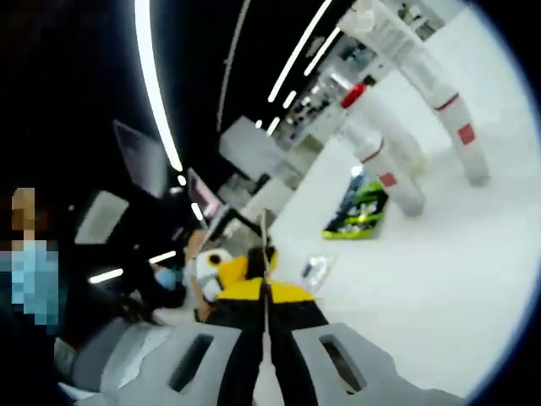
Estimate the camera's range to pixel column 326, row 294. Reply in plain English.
Its depth is about 19 cm.
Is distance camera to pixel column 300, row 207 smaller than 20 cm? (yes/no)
No.
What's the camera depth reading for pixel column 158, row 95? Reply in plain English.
That's 165 cm.
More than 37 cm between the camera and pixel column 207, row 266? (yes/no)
No.
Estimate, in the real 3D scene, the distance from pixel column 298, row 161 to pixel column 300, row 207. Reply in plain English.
Around 347 cm.
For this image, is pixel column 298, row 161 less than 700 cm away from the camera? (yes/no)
Yes.
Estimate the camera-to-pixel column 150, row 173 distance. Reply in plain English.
It's 87 cm away.
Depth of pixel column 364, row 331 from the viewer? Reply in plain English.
Looks like 11 cm.
